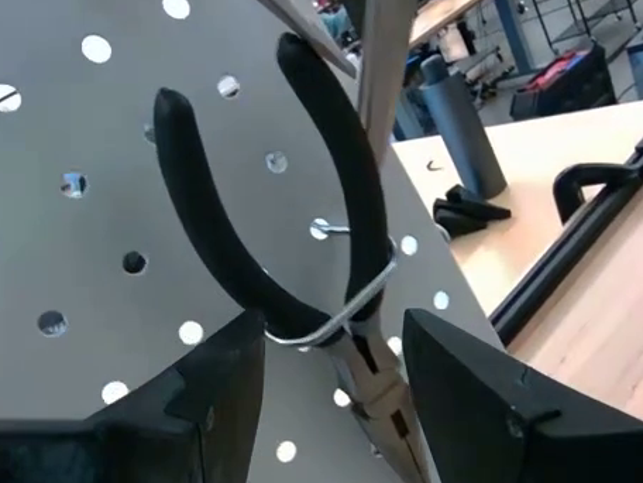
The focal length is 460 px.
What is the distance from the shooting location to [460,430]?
79 millimetres

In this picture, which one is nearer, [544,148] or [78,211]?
[78,211]

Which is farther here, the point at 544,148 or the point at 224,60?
the point at 544,148

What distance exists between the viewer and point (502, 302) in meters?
0.42

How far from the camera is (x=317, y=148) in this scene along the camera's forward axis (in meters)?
0.16

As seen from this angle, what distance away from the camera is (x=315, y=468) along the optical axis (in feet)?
0.47

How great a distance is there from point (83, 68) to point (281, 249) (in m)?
0.08

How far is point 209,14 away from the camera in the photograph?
0.14 m

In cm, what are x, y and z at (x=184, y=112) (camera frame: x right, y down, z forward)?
(-3.2, -3.0, 10.5)

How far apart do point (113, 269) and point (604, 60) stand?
100.36 inches

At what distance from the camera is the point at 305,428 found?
0.14 m

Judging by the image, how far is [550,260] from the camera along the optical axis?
0.44 m

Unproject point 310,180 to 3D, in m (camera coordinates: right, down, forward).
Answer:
(-0.004, -0.021, 0.157)

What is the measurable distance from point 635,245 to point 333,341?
40.9 centimetres

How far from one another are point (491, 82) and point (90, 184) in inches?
151.46

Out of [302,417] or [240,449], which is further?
[302,417]

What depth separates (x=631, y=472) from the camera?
4.5 cm
